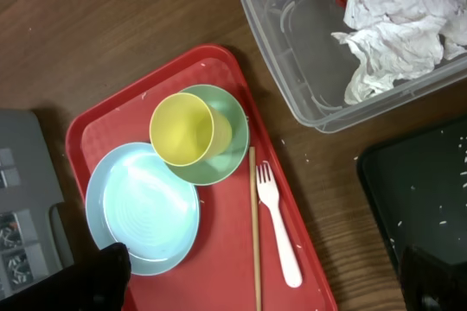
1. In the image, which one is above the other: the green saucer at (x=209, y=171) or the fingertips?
the green saucer at (x=209, y=171)
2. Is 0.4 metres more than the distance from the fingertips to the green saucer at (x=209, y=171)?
yes
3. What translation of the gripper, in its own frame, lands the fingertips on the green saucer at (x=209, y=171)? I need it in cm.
left 7 centimetres, down 9 centimetres, forward 23 centimetres
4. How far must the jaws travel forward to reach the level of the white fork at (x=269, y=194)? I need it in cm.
23 centimetres
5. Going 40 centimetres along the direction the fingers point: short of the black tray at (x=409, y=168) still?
no
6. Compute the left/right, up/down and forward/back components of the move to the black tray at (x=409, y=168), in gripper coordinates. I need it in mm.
right 166 millimetres, down 76 millimetres, forward 215 millimetres
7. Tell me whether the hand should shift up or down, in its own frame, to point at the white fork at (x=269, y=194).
down
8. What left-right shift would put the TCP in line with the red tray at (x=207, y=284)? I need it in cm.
left 8 centimetres
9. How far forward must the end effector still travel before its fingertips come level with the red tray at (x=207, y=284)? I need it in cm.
20 centimetres
